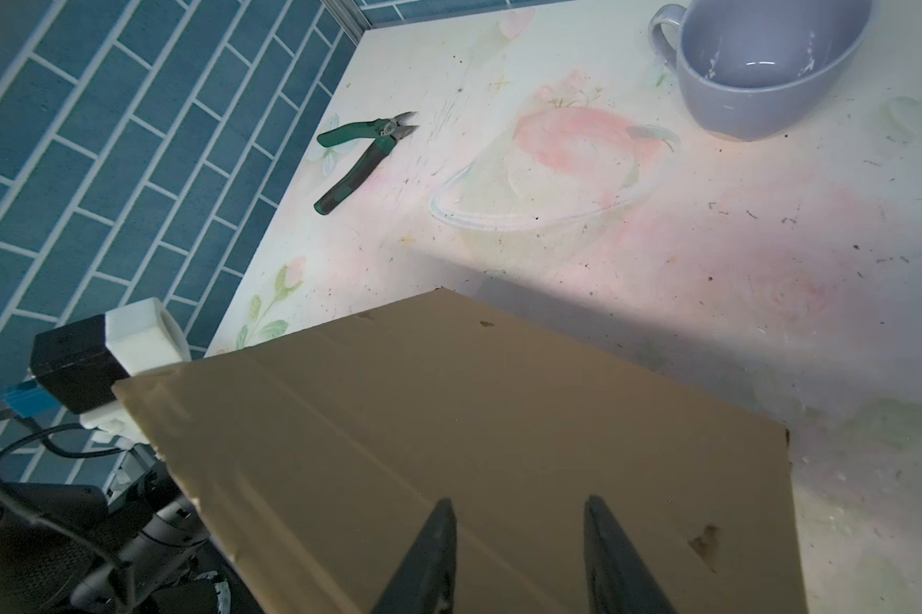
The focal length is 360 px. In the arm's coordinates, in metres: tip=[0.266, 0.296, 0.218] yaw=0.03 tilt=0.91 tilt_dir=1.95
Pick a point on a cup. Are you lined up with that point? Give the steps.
Cup: pixel (768, 35)
Where the gripper would land, going straight down: (572, 493)
Error right in the picture ≈ 0.158 m
Error up in the picture ≈ 0.324 m
Picture right, in the arm's axes = (cos(yaw), sin(yaw)) = (cos(0.03), sin(0.03)) = (1.000, 0.030)
Picture up, in the arm's axes = (-sin(yaw), cos(yaw)) = (-0.030, 1.000)
Move = error right × picture right + error up × picture up = 0.158 × (1.000, 0.030) + 0.324 × (-0.030, 1.000) = (0.148, 0.329) m
Target = tip + move = (0.266, 0.296) + (0.148, 0.329) = (0.414, 0.625) m
Distance to move = √(0.148² + 0.329²) = 0.361 m
Lined up (within 0.02 m)? 0.361 ≥ 0.02, so no
